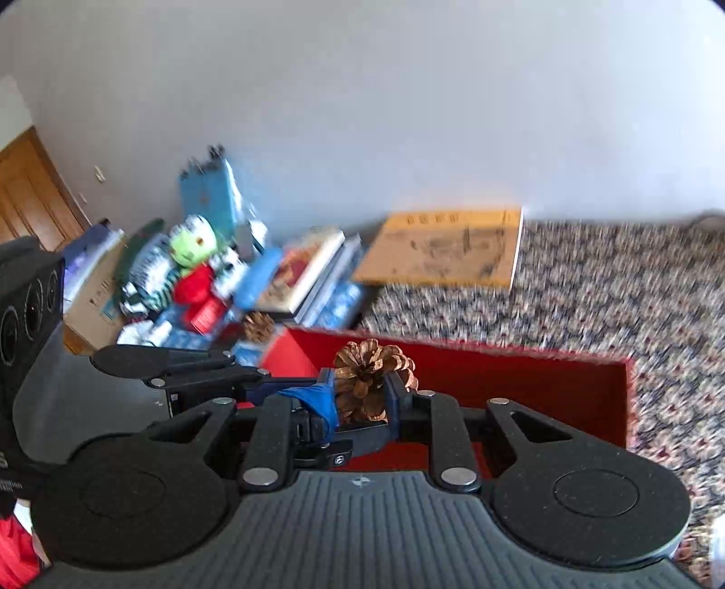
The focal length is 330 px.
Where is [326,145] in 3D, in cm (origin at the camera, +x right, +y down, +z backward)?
(-6.7, -27.8, -58.6)

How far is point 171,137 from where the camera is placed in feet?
2.484

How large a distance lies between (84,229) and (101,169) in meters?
0.878

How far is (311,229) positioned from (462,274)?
41.7 cm

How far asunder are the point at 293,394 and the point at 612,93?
50.3 cm

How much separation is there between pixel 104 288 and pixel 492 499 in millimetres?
1138

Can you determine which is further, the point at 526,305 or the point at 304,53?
the point at 304,53

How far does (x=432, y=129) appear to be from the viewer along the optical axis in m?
0.477

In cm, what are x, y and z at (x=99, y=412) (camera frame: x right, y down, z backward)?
(-10.2, 4.6, -9.5)

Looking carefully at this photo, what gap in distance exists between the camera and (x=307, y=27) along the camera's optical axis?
1.390 feet

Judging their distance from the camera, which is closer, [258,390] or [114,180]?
[258,390]

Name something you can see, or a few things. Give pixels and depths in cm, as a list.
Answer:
- red box (544,376): 20.0 cm
- pinecone (369,381): 16.1 cm

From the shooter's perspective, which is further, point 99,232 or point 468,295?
point 99,232

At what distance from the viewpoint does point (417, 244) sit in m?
0.536

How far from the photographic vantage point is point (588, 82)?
0.305 m

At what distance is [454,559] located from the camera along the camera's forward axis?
0.118 feet

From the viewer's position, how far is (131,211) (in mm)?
1192

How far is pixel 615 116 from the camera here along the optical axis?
0.314 m
